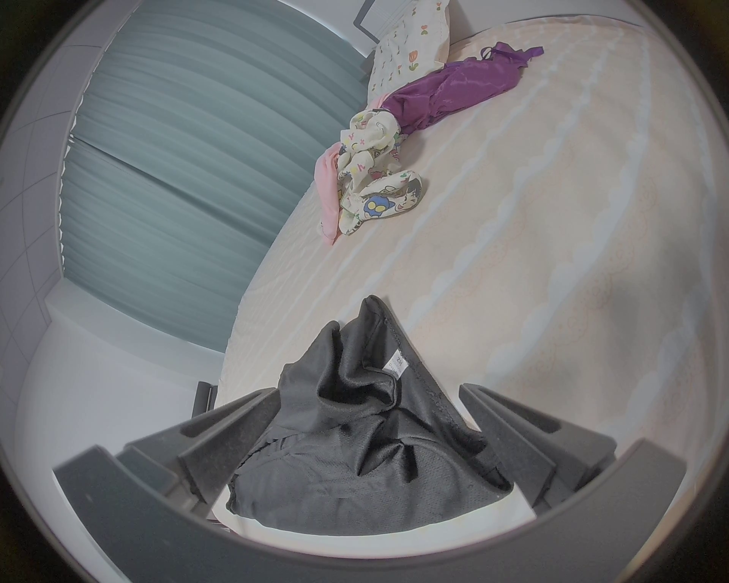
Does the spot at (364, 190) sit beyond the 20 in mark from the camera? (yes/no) no
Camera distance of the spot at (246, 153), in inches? 43.0 in
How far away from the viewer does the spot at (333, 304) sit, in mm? 274 mm
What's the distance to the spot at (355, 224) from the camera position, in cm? 30.7 cm
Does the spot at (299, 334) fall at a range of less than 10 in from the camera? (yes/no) no
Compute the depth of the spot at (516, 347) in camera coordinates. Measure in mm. 96 mm
